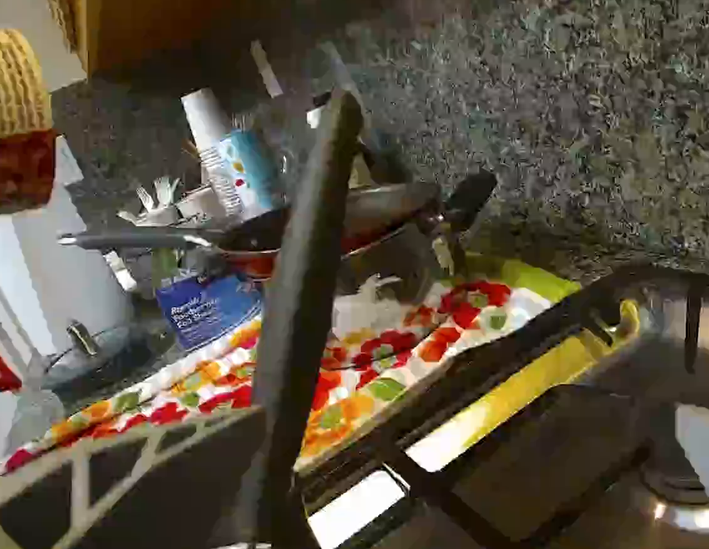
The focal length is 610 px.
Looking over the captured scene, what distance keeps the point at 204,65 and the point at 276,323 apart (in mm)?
1587

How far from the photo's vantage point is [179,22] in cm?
128.6

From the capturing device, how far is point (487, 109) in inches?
24.52

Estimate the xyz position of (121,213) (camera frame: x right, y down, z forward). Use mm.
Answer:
(-584, -151, 1573)

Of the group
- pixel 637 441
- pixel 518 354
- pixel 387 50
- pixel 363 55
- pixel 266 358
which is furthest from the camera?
pixel 363 55

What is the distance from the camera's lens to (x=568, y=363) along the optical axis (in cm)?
39.7

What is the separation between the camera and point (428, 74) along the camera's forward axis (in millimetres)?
694

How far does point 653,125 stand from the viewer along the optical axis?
43.2 centimetres

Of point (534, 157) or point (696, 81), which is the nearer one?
point (696, 81)

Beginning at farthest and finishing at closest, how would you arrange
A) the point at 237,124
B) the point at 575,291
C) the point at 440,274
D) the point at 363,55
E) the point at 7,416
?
the point at 7,416 → the point at 237,124 → the point at 363,55 → the point at 440,274 → the point at 575,291

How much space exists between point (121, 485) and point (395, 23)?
709 millimetres

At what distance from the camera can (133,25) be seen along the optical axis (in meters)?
1.137

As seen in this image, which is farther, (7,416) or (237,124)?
(7,416)

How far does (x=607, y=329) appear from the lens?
1.364 feet

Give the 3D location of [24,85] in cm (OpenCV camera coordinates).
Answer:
(-11.1, -6.2, 20.5)

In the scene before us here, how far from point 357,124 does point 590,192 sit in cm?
43.4

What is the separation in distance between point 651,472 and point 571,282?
271mm

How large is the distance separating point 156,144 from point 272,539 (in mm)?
1568

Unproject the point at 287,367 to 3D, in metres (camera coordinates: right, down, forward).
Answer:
(-0.018, 0.024, 0.162)

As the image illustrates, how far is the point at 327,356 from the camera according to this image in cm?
55.6

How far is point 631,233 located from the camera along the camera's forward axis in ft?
1.687

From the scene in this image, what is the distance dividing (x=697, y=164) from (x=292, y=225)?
373 mm

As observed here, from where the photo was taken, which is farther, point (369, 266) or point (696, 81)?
point (369, 266)
